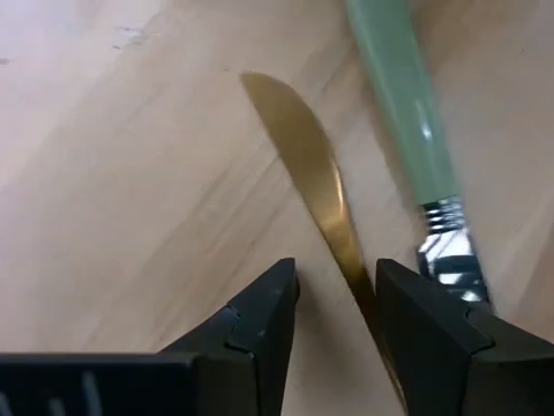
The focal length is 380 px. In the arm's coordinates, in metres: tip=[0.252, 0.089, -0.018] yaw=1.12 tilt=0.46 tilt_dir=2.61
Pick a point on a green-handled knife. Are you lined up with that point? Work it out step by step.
Green-handled knife: at (406, 127)
Going straight down, the gripper lands at: (339, 276)
Error right in the image ≈ 0.018 m
Error up in the image ≈ 0.041 m
Image right, in the arm's axes = (cos(yaw), sin(yaw)) = (cos(1.12), sin(1.12)) = (0.436, 0.900)
Image up, in the arm's axes = (-sin(yaw), cos(yaw)) = (-0.900, 0.436)
Move = error right × image right + error up × image up = 0.018 × (0.436, 0.900) + 0.041 × (-0.900, 0.436) = (-0.029, 0.034) m
Target = tip + move = (0.252, 0.089) + (-0.029, 0.034) = (0.223, 0.123) m
Length of the move = √((-0.029)² + 0.034²) = 0.045 m
Lined up (within 0.02 m)? 0.045 ≥ 0.02, so no
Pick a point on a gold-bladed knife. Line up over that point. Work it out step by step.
Gold-bladed knife: at (320, 220)
Going straight down, the gripper lands at: (339, 276)
Error right in the image ≈ -0.007 m
Error up in the image ≈ 0.016 m
Image right, in the arm's axes = (cos(yaw), sin(yaw)) = (cos(1.12), sin(1.12)) = (0.436, 0.900)
Image up, in the arm's axes = (-sin(yaw), cos(yaw)) = (-0.900, 0.436)
Move = error right × image right + error up × image up = -0.007 × (0.436, 0.900) + 0.016 × (-0.900, 0.436) = (-0.017, 0.001) m
Target = tip + move = (0.252, 0.089) + (-0.017, 0.001) = (0.235, 0.090) m
Length of the move = √((-0.017)² + 0.001²) = 0.017 m
Lined up before the move (within 0.02 m)? 0.017 < 0.02, so yes
